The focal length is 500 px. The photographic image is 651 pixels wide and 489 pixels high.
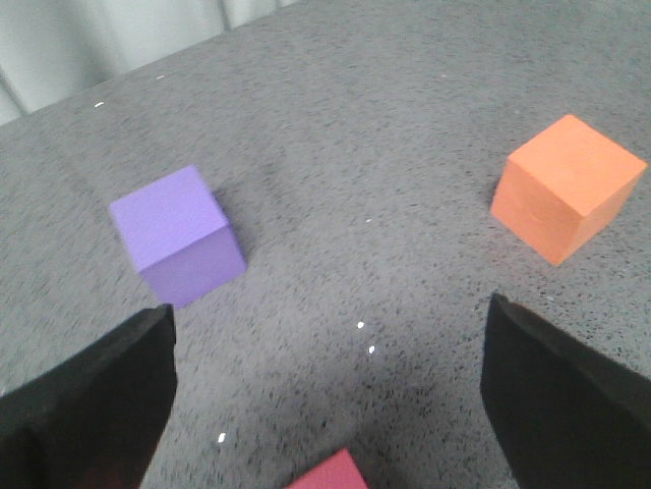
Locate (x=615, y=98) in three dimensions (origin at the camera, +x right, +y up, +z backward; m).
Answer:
(0.243, 0.104, -0.422)

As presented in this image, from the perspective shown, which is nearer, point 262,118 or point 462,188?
point 462,188

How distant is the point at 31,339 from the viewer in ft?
1.152

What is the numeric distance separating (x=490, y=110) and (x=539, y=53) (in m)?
0.087

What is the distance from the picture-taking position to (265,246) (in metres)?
0.375

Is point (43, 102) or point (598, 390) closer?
point (598, 390)

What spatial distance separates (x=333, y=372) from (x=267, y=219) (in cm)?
13.1

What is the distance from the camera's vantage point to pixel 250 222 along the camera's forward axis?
389mm

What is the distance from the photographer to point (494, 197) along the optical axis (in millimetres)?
357

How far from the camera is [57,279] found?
14.83 inches

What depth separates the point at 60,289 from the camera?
37.1 cm

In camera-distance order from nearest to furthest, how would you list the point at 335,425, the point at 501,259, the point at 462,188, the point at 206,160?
the point at 335,425, the point at 501,259, the point at 462,188, the point at 206,160

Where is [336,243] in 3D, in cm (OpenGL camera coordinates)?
(0.7, -1.6, -37.0)

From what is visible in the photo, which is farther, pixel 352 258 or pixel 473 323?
pixel 352 258

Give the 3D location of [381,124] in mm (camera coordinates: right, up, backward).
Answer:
(48, 84, -433)

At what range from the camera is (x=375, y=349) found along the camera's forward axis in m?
0.323

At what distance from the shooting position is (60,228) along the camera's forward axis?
15.90 inches

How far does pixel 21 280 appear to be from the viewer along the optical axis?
38.0 centimetres

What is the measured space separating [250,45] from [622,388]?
50.0 cm

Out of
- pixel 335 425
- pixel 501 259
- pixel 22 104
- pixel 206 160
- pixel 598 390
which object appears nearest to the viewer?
pixel 598 390

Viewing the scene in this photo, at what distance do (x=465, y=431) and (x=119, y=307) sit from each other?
0.245m

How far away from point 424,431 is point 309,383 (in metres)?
0.074

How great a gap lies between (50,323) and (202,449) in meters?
0.149
